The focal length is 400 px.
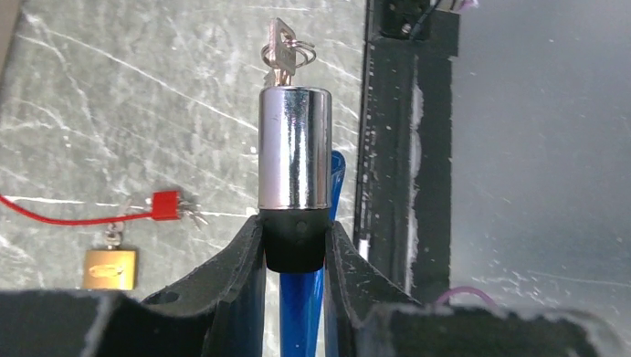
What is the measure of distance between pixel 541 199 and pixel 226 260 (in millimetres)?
540

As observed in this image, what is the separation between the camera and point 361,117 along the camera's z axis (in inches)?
20.86

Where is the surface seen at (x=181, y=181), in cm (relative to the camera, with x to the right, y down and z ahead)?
(-16.7, 0.3, 49.1)

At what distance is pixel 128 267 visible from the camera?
457 mm

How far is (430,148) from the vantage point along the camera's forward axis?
52.4 centimetres

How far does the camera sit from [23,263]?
459 millimetres

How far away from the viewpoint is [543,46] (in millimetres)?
566

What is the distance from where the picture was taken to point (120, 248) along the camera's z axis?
471mm

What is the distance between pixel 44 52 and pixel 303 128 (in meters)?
0.532

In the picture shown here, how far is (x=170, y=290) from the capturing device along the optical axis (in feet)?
0.261

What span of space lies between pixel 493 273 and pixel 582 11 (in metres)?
0.415

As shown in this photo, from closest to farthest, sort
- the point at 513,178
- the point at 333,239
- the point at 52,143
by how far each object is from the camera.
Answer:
the point at 333,239 → the point at 52,143 → the point at 513,178

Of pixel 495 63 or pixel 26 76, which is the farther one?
pixel 495 63

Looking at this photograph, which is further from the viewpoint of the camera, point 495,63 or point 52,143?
point 495,63

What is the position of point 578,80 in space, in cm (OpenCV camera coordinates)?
(37.9, -14.1, 56.2)

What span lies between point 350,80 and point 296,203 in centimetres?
43.5

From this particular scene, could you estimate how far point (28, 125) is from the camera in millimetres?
486

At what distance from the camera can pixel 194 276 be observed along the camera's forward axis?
9.0 cm

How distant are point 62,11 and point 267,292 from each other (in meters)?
0.451

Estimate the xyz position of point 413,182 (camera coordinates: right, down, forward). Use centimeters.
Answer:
(12.7, 0.5, 51.4)

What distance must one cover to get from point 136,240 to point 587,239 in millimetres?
585

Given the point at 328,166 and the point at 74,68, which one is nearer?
the point at 328,166

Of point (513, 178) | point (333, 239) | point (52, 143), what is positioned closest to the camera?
point (333, 239)
